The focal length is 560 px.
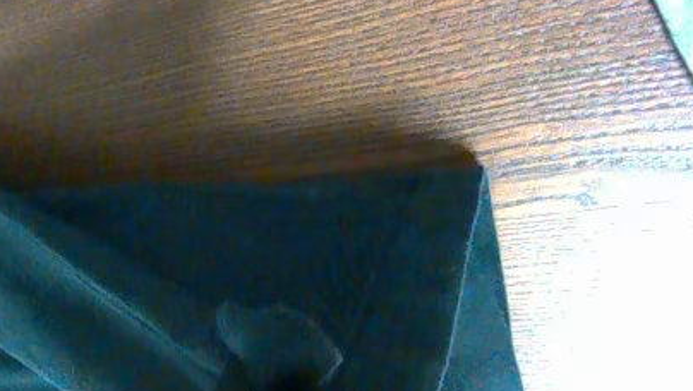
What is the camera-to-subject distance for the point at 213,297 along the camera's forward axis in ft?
0.687

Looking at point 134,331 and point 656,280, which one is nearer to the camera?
point 656,280

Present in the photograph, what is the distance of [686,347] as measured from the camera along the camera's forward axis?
0.192 meters

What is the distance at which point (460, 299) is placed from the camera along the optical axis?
195 mm

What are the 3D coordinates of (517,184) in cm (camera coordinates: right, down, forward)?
(5.4, -0.4, 18.7)

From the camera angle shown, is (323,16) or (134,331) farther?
(134,331)

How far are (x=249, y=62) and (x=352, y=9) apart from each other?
0.130 ft

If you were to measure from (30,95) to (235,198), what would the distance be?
98 mm

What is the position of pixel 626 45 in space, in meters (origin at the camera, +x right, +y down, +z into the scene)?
(0.080, -0.043, 0.172)

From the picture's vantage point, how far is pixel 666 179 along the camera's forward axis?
0.179 metres

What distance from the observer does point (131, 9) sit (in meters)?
0.195

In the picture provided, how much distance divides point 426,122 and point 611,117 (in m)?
0.053

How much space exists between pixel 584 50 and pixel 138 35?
0.489 ft

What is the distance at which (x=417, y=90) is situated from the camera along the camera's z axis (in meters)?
0.185

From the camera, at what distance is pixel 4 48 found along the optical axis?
20.9cm

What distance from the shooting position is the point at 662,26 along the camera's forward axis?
0.169 metres

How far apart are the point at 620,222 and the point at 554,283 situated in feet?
0.091

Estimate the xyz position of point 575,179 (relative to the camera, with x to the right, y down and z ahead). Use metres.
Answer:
(0.070, -0.005, 0.184)

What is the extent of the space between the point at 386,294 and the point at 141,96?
0.116m

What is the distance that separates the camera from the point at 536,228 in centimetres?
19.0

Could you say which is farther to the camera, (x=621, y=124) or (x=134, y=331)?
(x=134, y=331)
